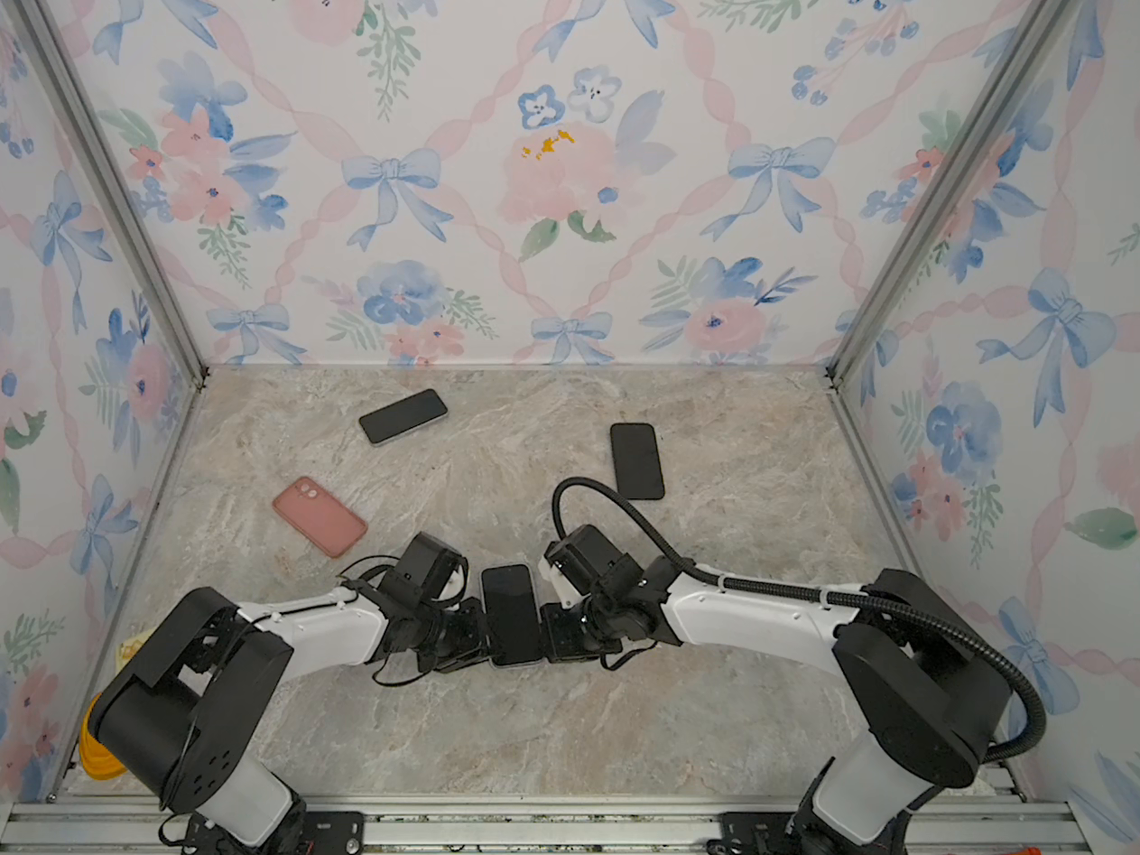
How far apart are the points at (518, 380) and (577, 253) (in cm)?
25.4
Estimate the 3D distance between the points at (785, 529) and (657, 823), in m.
0.470
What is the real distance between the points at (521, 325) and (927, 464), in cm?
68.1
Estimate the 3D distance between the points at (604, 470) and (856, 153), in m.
0.580
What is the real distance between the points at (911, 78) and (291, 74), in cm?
80.9
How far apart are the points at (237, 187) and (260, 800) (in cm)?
81.3
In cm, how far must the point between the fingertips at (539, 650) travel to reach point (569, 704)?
7.6
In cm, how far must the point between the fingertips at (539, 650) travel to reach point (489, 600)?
10.0
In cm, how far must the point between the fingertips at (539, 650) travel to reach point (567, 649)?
10.6
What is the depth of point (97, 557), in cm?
95.8
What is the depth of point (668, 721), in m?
0.851
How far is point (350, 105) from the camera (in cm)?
90.7
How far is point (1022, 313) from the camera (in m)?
0.853
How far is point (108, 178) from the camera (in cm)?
94.5
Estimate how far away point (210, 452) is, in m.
1.117
